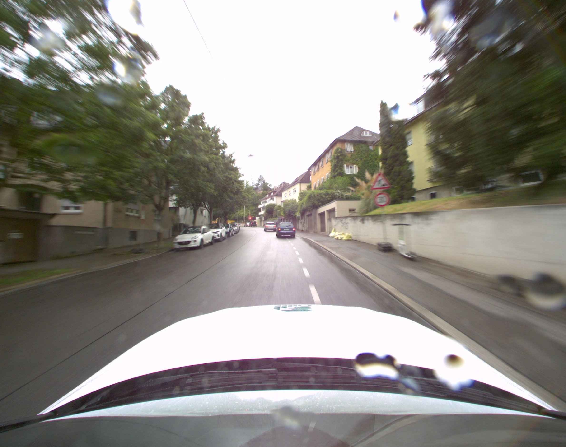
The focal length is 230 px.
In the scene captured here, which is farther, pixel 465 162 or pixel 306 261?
pixel 306 261

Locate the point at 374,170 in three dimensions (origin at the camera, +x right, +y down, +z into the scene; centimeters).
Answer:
(1364, -773, 3350)

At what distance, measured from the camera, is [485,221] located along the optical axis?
5.02 meters

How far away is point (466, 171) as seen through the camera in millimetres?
5904

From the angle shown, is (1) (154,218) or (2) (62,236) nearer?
(2) (62,236)

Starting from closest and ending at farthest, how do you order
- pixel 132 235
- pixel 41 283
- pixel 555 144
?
1. pixel 555 144
2. pixel 41 283
3. pixel 132 235

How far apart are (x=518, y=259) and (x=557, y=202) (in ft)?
4.02

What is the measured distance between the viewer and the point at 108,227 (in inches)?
620

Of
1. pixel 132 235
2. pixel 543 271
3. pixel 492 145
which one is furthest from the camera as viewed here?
pixel 132 235

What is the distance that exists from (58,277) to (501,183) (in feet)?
42.1

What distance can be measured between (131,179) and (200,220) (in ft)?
87.1

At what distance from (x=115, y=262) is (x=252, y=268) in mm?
7511

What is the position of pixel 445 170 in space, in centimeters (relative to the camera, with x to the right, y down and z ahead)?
(463, -149, 637)

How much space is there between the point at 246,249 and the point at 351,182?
24601 millimetres

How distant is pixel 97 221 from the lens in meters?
15.8

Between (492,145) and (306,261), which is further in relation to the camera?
(306,261)

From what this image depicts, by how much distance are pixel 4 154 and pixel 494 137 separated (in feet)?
39.4

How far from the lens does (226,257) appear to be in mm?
9599

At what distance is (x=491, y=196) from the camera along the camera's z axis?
728 centimetres

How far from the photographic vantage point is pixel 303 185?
59.9 meters

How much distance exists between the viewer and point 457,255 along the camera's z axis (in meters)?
5.92

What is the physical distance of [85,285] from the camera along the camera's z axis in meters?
6.64

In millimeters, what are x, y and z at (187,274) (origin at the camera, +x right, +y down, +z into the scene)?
(-2684, 1425, 6632)
